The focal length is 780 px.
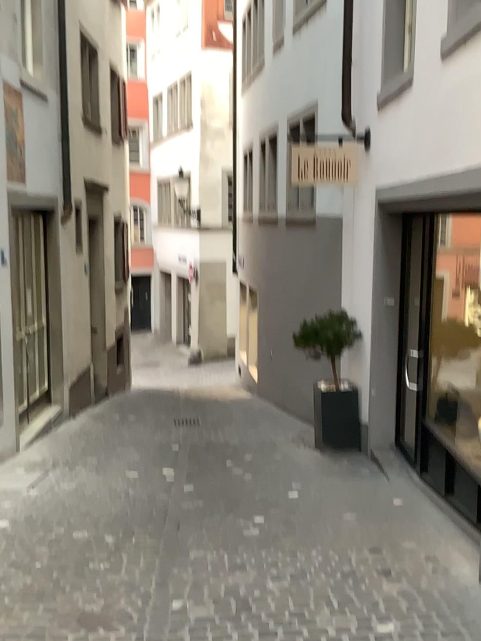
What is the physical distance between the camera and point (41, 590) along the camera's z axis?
412cm

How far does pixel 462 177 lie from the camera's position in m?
4.41

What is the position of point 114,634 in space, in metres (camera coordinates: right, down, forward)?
(-0.58, 1.45, 3.62)

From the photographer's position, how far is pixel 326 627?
3646mm

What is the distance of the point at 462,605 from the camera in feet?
12.6

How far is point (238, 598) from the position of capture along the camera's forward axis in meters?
4.03

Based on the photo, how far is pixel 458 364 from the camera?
4.71m

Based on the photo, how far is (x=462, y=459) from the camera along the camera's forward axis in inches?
186

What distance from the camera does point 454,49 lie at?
15.0 ft

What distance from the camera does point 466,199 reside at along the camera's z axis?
447cm
